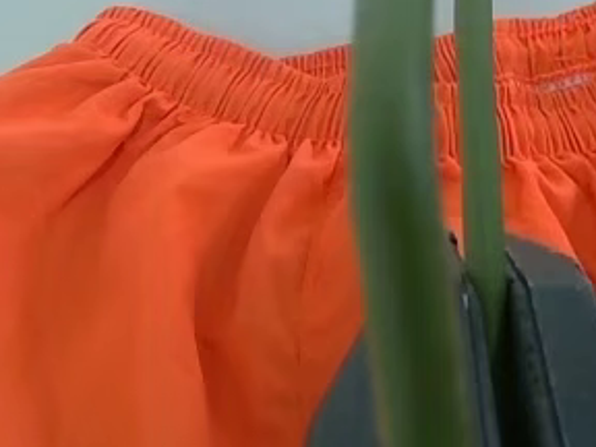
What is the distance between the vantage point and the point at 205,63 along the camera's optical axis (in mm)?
259

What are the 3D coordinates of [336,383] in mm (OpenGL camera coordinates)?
(4, -15, -76)

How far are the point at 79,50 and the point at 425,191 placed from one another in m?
0.21

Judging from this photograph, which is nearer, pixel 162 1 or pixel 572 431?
pixel 572 431

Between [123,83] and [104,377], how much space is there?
0.297 feet

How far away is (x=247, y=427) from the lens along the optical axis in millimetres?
207

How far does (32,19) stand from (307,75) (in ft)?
0.36

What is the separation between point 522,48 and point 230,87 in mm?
95

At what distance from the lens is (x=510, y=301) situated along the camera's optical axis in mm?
78

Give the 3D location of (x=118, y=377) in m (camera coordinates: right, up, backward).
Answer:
(-0.045, -0.039, -0.211)

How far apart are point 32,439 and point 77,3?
0.17 m

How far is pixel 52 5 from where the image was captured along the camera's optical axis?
30.5 cm

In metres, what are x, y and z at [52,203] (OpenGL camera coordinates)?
(-0.068, 0.006, -0.236)

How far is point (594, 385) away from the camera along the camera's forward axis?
6.7 centimetres

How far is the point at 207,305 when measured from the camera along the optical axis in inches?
8.57

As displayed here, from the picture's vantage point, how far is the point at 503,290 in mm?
79

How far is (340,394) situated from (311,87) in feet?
0.62

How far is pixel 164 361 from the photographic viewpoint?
20.9cm

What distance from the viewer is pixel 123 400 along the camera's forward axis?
208 mm
